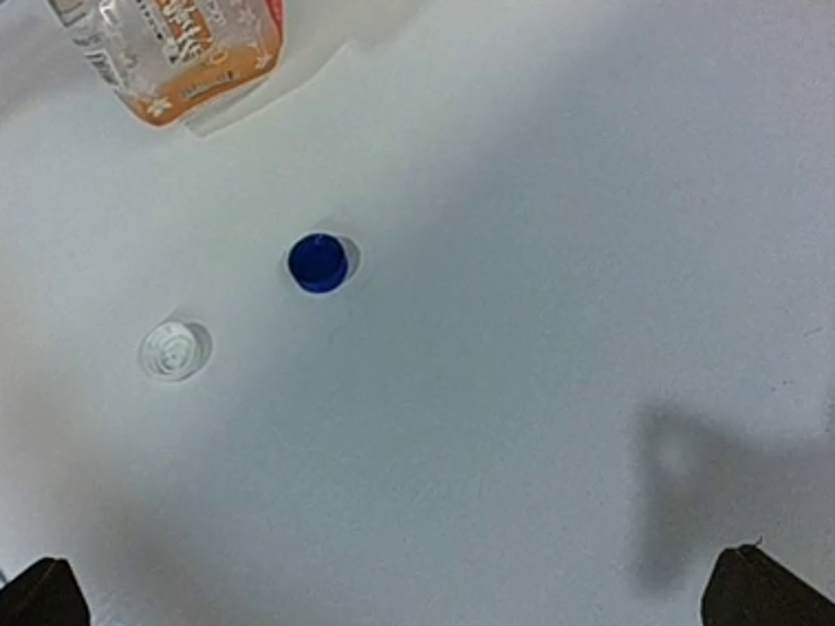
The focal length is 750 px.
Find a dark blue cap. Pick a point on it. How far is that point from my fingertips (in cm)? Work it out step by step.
Where the fingertips would meet: pixel (395, 609), depth ≈ 9.3 cm
Dark blue cap: pixel (318, 263), depth ≈ 39.9 cm
Ahead = object depth - fingertip depth = 39.9 - 9.3 = 30.6 cm
Right of the fingertips ≈ -3.8 cm
Down from the fingertips ≈ -3.1 cm
Total distance = √(ahead² + right² + down²) = √(30.6² + (-3.8)² + (-3.1)²) = 31.0 cm
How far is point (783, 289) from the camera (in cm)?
34.6
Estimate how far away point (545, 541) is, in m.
0.308
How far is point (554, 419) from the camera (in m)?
0.337
